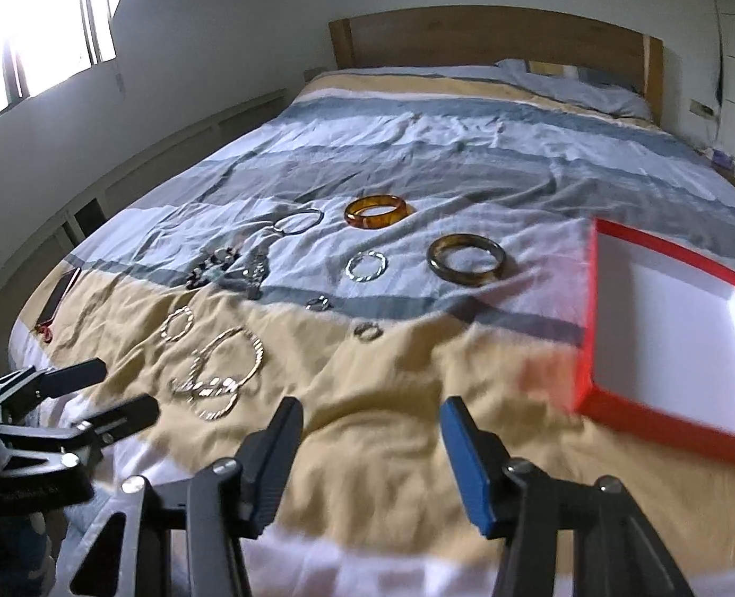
What distance is there between the spot at (x=396, y=271) and the spot at (x=637, y=456) (centimetres)? Return JSON.
Answer: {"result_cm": 24.9}
The spot at (x=436, y=46) vs the spot at (x=637, y=456): is the first one farther from the camera? Return JSON.
Answer: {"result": true}
Which is nearer to us in this shot, the spot at (x=378, y=548) or the spot at (x=177, y=456)? Return JSON.
Answer: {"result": "spot at (x=378, y=548)"}
How far from the camera would you say the spot at (x=396, y=271) is (centimetres)? Return JSON.
Answer: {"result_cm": 29.7}
Checking: how far is the spot at (x=210, y=199) from my camera right now (centimetres)? Return JSON.
Answer: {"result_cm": 54.0}
Please estimate how far the spot at (x=378, y=548) lies from the spot at (x=210, y=199). Give it in centimetres. Return JSON.
Answer: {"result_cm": 59.6}
Is the spot at (x=403, y=400) less than 30 cm away from where the picture was taken? Return JSON.
Answer: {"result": true}
